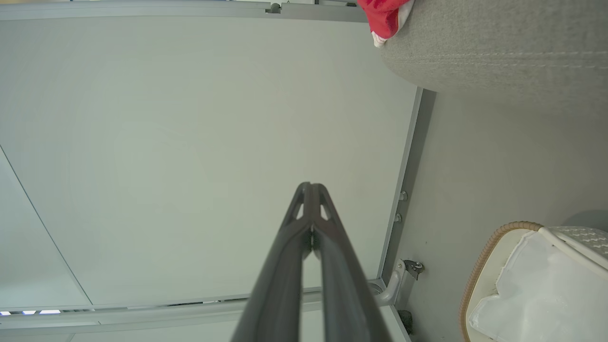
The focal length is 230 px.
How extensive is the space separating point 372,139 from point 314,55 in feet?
0.982

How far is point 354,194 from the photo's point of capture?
803 mm

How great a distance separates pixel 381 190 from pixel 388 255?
0.372m

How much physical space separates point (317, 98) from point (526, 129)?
0.468m

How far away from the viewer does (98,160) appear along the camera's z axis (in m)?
0.656

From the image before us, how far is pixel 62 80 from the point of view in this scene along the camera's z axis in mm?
557

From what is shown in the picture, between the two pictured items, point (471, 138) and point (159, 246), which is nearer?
point (471, 138)

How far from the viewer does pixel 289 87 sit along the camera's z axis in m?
0.633

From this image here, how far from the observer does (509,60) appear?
15.8 centimetres

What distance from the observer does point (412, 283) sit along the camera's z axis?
86.6cm

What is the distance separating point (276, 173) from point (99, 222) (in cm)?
60.5

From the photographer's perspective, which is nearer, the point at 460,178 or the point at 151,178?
the point at 460,178

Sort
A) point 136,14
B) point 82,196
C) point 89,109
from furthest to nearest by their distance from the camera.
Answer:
point 82,196 → point 89,109 → point 136,14

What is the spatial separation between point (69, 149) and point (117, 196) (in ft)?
0.597

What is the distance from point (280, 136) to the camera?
68.9 cm

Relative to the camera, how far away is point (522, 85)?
0.164m

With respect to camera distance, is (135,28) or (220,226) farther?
(220,226)

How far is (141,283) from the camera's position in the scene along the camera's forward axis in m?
0.884

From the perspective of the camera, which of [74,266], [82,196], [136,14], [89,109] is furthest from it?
[74,266]

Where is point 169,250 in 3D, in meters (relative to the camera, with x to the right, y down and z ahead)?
(-0.479, 0.287, 0.824)

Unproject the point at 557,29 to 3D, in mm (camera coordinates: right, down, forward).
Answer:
(140, -78, 118)

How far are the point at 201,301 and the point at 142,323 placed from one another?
0.712ft

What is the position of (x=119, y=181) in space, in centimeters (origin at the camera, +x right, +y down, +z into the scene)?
(-55.6, 3.2, 68.9)
